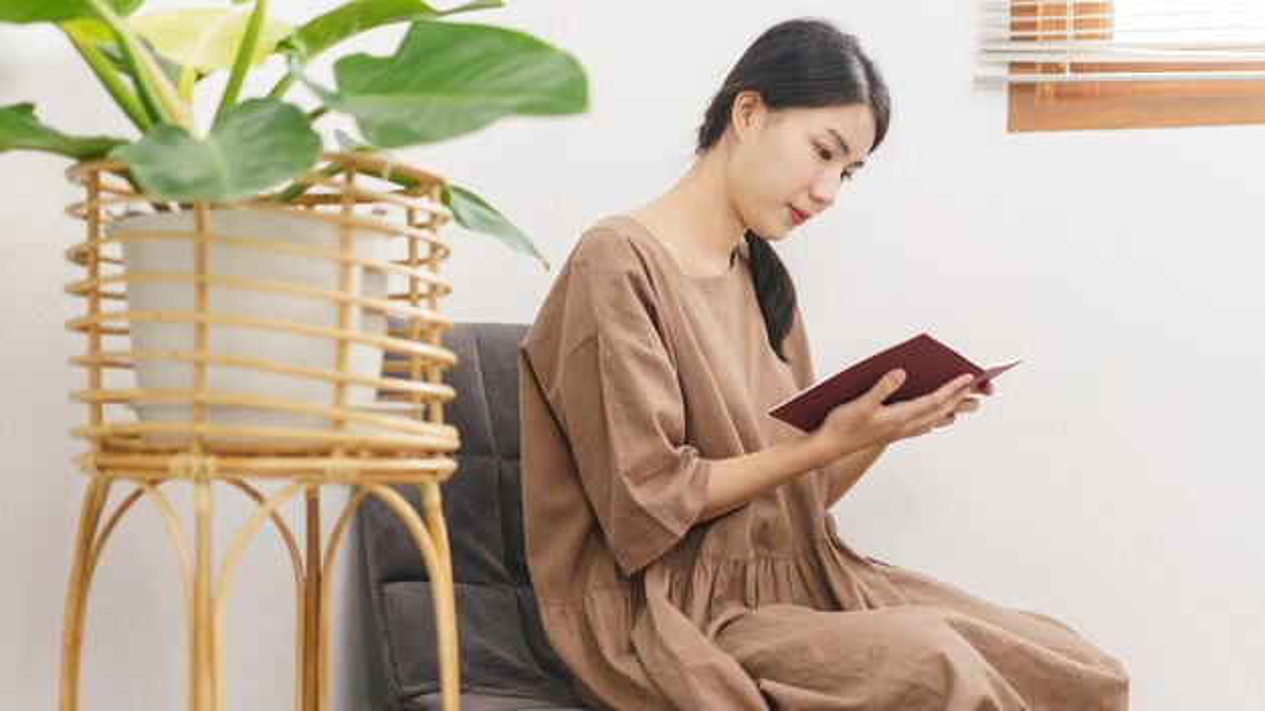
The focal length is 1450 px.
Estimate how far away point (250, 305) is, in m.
1.140
